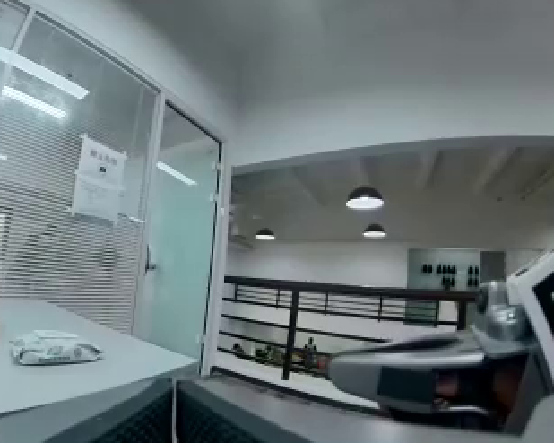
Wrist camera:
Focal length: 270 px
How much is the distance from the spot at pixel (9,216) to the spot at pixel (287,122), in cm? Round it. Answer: Around 265 centimetres
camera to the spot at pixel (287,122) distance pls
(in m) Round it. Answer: Around 2.91 metres
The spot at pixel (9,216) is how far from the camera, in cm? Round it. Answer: Around 86 centimetres
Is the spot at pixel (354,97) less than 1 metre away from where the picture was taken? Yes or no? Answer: No
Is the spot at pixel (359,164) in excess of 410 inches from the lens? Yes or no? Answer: No
